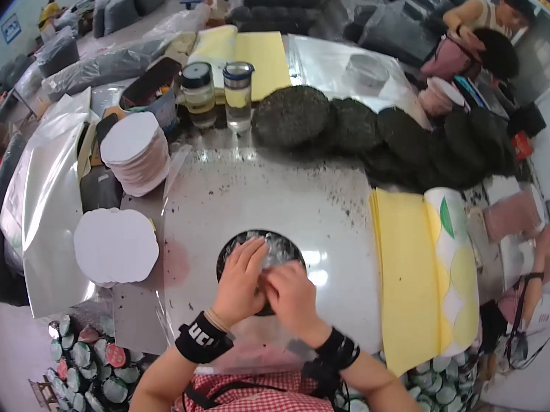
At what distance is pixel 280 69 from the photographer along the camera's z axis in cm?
68.9

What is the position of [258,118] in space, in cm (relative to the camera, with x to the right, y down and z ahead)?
(-4.5, -23.2, 56.4)

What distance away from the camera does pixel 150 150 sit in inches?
16.63

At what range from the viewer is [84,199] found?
1.525ft

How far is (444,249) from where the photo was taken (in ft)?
1.569

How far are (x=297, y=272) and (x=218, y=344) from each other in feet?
0.636

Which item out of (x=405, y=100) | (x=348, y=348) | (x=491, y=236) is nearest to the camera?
(x=348, y=348)

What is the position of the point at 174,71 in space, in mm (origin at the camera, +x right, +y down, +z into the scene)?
(-276, -367, 489)

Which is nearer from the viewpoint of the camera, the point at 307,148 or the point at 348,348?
the point at 348,348

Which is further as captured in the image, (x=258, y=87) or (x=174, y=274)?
(x=258, y=87)

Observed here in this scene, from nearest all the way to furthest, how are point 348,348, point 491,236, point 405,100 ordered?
point 348,348 < point 491,236 < point 405,100

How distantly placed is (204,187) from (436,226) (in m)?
0.620

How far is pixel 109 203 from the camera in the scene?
487 mm

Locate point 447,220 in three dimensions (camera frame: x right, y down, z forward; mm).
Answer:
(484, 36, 498)

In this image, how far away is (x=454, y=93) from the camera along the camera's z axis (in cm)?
63.3

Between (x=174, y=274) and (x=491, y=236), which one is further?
(x=491, y=236)

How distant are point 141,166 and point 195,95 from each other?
0.197m

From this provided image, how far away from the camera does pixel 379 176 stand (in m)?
0.573

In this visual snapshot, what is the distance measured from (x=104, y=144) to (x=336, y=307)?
0.650 meters

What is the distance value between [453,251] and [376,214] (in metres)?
0.271

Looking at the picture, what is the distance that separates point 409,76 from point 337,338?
1130 mm

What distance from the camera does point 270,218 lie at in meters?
0.512

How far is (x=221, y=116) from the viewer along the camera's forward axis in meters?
0.599
